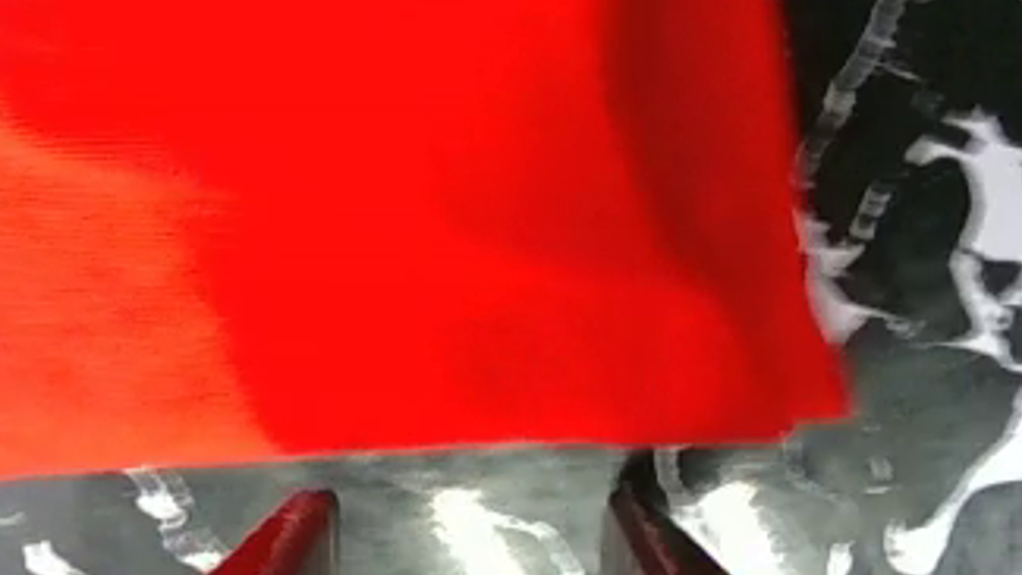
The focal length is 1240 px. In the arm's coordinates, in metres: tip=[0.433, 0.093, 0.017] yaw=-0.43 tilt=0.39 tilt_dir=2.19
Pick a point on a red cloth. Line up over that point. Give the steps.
Red cloth: pixel (51, 29)
Where the gripper would land: (486, 474)
Gap right in the image: about -0.045 m
Gap up in the image: about 0.057 m
Image right, in the arm's axes = (cos(yaw), sin(yaw)) = (cos(-0.43), sin(-0.43)) = (0.909, -0.417)
Image up, in the arm's axes = (-sin(yaw), cos(yaw)) = (0.417, 0.909)
Move = gap right * image right + gap up * image up = -0.045 * (0.909, -0.417) + 0.057 * (0.417, 0.909) = (-0.017, 0.071) m
Goal = tip + move = (0.433, 0.093) + (-0.017, 0.071) = (0.416, 0.164) m
Length of the move = sqrt((-0.017)^2 + 0.071^2) = 0.073 m
Lined up before moving (within 0.02 m)? 0.073 >= 0.02, so no
